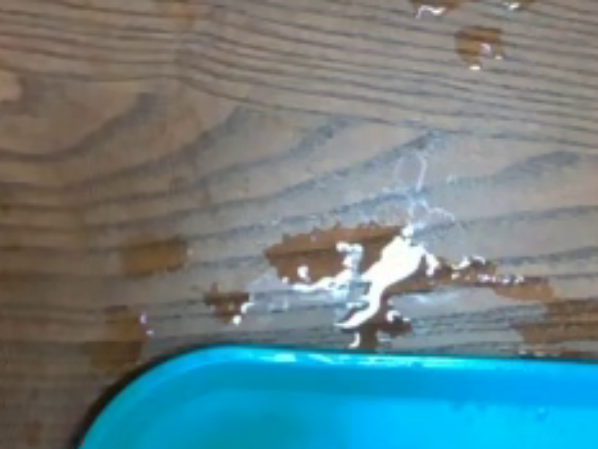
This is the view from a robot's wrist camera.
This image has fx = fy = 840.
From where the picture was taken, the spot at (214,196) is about 0.277 meters away.
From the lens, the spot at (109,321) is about 0.270 meters away.
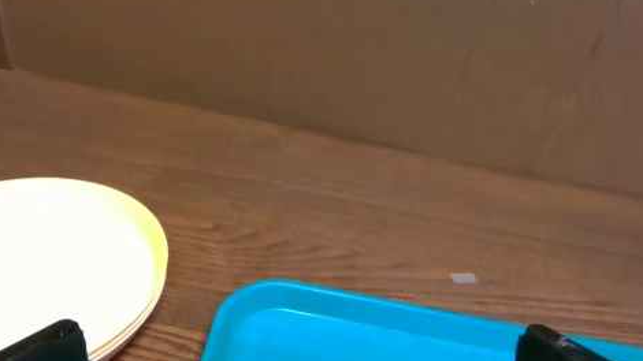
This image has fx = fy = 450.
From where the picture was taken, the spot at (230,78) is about 0.606 meters away.
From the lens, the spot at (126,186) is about 0.415 meters away.
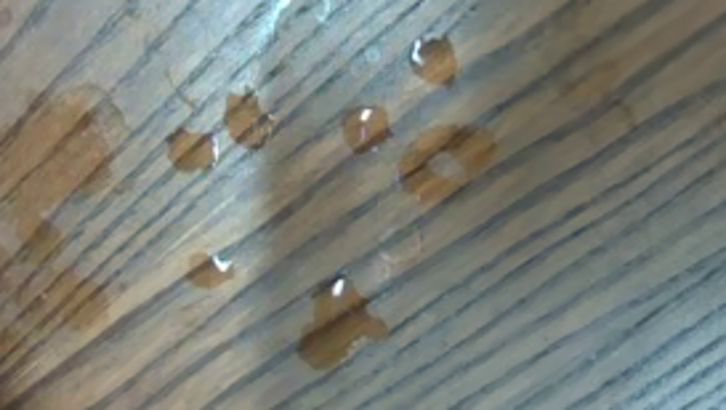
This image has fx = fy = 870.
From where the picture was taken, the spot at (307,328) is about 0.190 meters away.
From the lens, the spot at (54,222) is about 0.191 meters away.
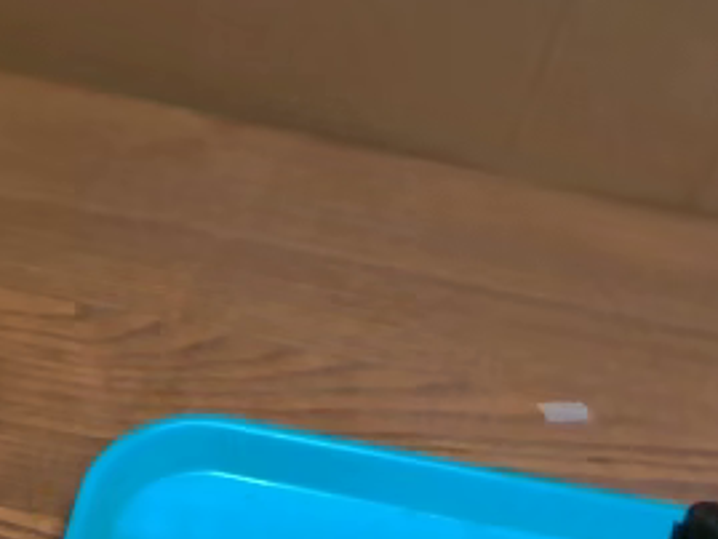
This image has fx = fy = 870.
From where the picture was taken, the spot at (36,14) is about 0.583 meters away.
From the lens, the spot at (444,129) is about 0.625 meters away.
